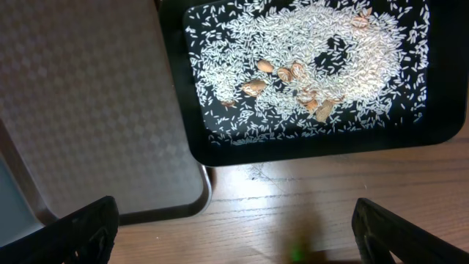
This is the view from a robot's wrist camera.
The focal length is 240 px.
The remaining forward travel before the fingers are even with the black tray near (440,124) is 15.7 centimeters.
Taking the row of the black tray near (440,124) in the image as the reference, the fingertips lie below it.
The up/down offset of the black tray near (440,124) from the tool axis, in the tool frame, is 2.5 centimeters down.
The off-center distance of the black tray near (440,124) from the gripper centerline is 21.8 centimeters right.
